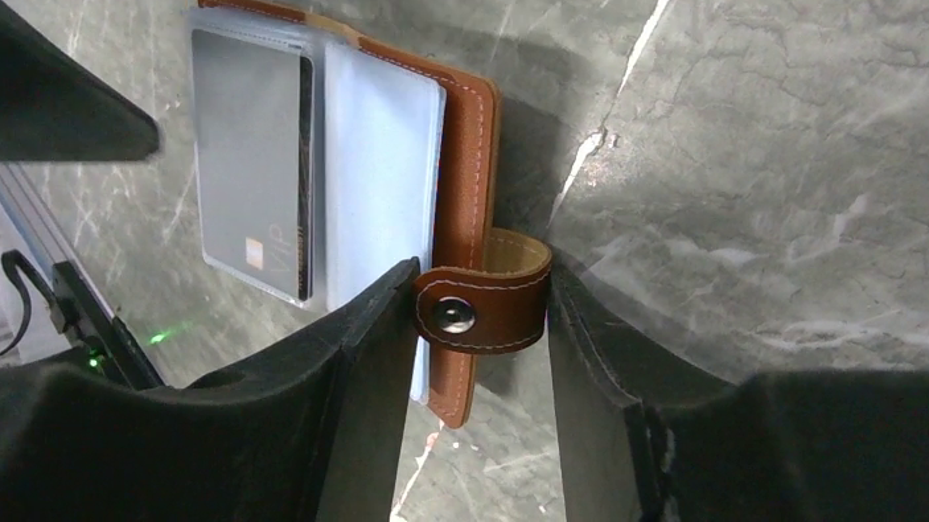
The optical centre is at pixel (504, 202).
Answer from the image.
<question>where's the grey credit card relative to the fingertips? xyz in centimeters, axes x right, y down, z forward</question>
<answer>-7.5, -5.9, 3.2</answer>
